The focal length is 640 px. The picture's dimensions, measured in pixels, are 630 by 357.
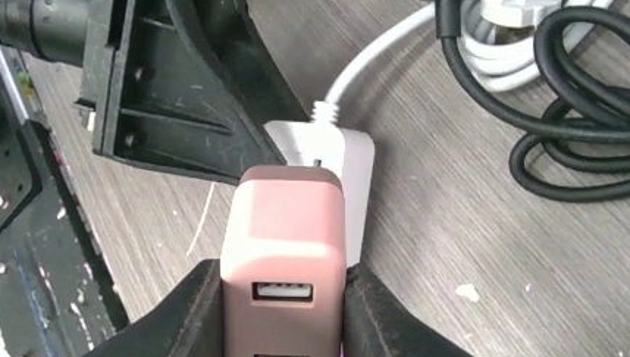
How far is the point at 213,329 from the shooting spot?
11.6cm

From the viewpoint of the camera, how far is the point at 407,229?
12.53 inches

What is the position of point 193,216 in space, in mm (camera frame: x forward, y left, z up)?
(398, 77, -24)

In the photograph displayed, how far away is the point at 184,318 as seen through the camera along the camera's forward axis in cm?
10.3

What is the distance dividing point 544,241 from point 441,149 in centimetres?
6.7

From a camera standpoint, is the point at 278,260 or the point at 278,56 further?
the point at 278,56

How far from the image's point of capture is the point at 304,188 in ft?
0.48

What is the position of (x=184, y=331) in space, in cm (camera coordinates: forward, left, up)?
(9.8, 2.0, -2.4)

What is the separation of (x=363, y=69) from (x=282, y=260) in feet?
0.79

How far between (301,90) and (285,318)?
258 mm

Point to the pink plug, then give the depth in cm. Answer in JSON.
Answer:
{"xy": [282, 263], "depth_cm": 12.6}

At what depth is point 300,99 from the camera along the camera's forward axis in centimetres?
37.2

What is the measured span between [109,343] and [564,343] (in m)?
0.23

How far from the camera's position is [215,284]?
0.12m

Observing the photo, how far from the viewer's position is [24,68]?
21.53 inches

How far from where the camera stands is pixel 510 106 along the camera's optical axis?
0.30 meters

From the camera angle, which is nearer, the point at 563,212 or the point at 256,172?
the point at 256,172

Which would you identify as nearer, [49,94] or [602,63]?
[602,63]
